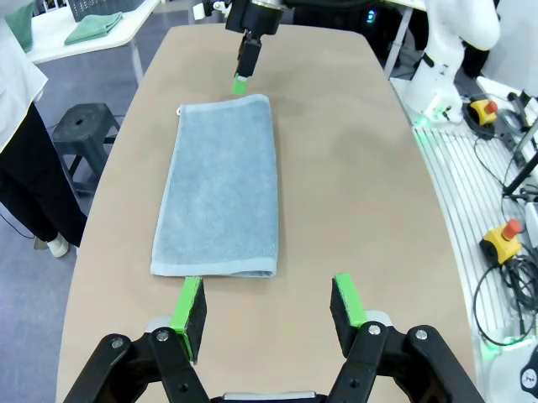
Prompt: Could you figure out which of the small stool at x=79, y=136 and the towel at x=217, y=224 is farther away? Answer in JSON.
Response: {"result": "small stool"}

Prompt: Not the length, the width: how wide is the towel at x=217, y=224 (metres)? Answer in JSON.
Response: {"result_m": 0.178}

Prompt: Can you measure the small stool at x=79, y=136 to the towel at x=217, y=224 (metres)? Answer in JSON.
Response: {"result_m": 1.108}

